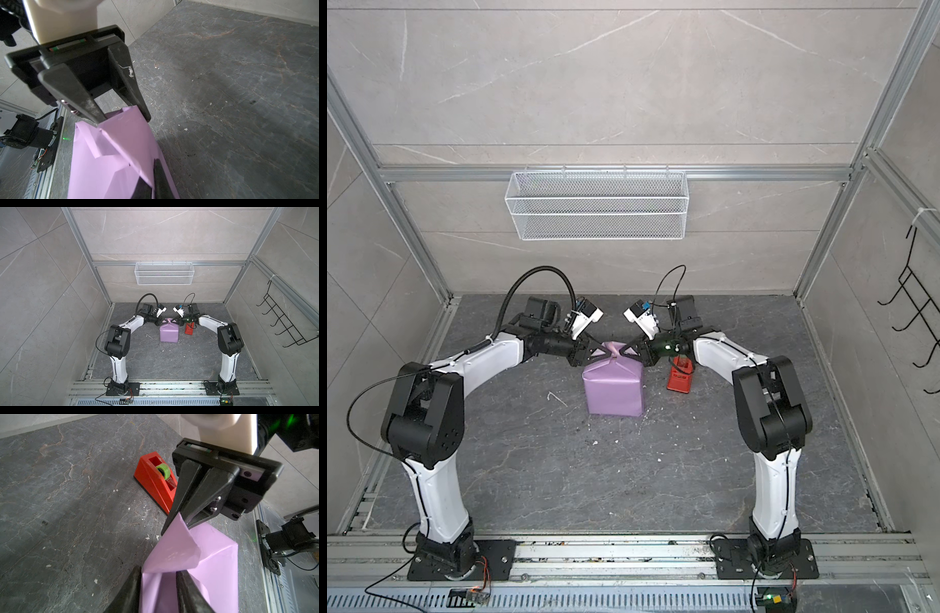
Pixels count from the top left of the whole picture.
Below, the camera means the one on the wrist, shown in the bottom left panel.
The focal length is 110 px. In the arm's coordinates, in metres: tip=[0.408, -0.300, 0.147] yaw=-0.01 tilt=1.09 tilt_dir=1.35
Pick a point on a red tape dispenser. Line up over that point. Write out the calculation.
Red tape dispenser: pixel (155, 483)
Going straight down, the gripper lands at: (158, 572)
Gap right in the picture ≈ 0.026 m (measured in the arm's xy plane; from this camera angle, the point appears left of the landing spot)
Gap up in the picture ≈ 0.183 m
Picture right, in the arm's axes = (cos(yaw), sin(yaw)) = (cos(-0.01), sin(-0.01)) = (1.000, -0.010)
Picture up, in the arm's axes = (-sin(yaw), cos(yaw)) = (0.010, 1.000)
Move = gap right × picture right + gap up × picture up = 0.026 × (1.000, -0.010) + 0.183 × (0.010, 1.000) = (0.028, 0.183) m
New position = tip + move = (0.408, -0.300) + (0.028, 0.183) = (0.436, -0.117) m
Length of the move = √(0.028² + 0.183²) = 0.185 m
Lined up to begin with (within 0.02 m)? 0.185 ≥ 0.02, so no
